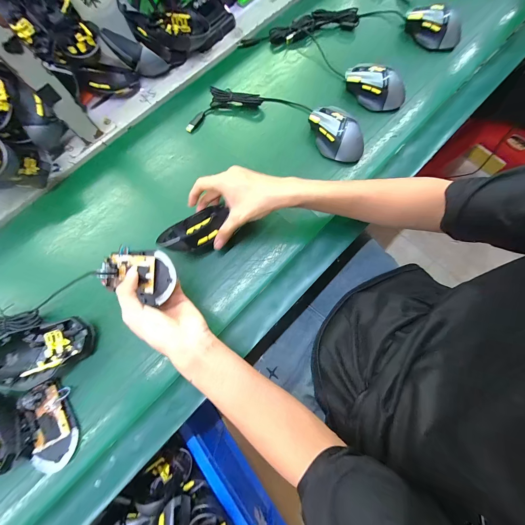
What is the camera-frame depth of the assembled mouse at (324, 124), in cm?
43.2
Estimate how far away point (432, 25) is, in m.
0.460
